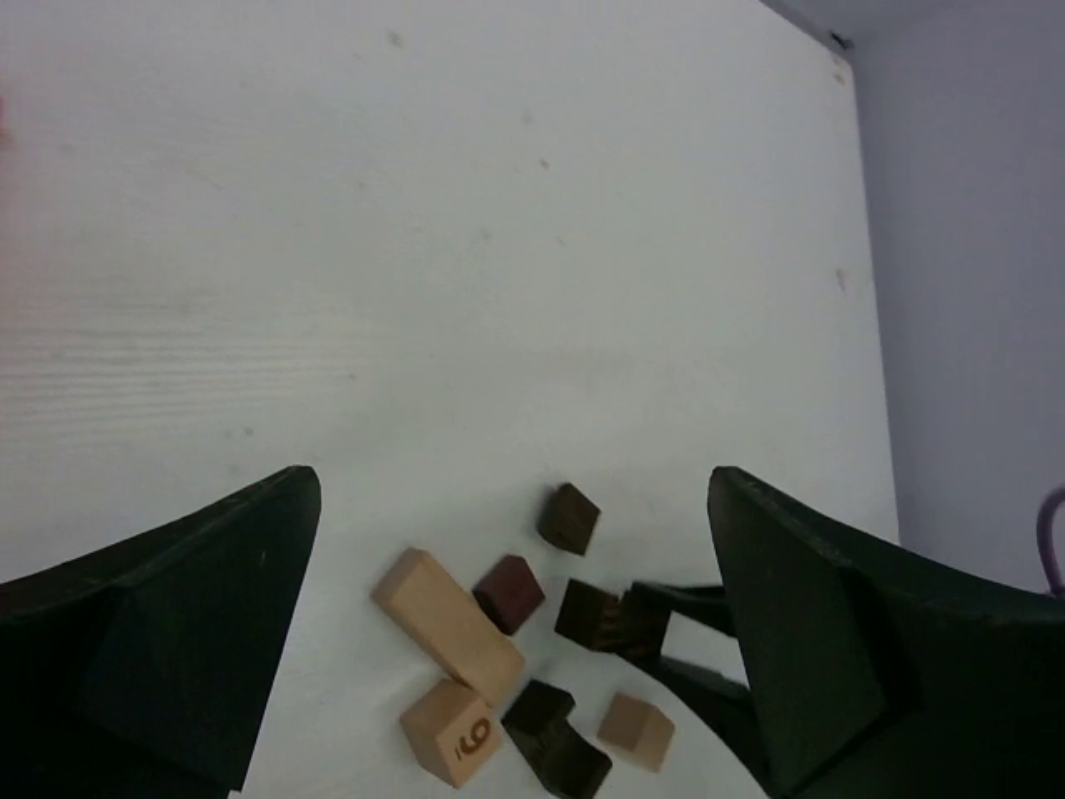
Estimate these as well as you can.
Could you tell me whether the light tan block near (453,731) would fit into a gap 8.9 cm wide?
A) Yes B) No
-> A) Yes
Need depth of the dark brown block near (568,520) from the camera.
A) 18.0 cm B) 38.4 cm
-> B) 38.4 cm
Please estimate how far the light tan block near (453,731) lies from the dark brown block near (568,520).
A) 19.6 cm B) 5.7 cm C) 8.6 cm D) 13.0 cm
-> D) 13.0 cm
